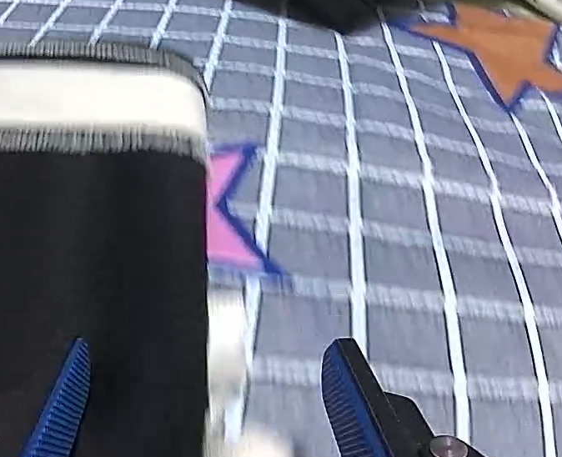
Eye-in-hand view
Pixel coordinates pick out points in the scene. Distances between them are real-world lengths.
If I drew a straight line from pixel x=448, y=354 to pixel x=308, y=2, how long would it be?
Answer:
Somewhere around 287 millimetres.
What's the distance from my viewpoint to pixel x=359, y=265?
Answer:
It's about 218 millimetres away.
Compare pixel x=168, y=260 with pixel x=308, y=2: which one is closer to the camera?
Answer:
Pixel x=168, y=260 is nearer the lens.
What's the depth of pixel x=448, y=354 in this frame?
Answer:
Depth: 194 millimetres.
how far away is pixel x=263, y=210 from the camera in this shot
Answer:
Looks like 230 millimetres.
Under 260 millimetres from the camera, pixel x=424, y=47?
Answer:
no
How far away from the viewer does pixel x=401, y=404 sit?
Answer:
Close to 94 millimetres.
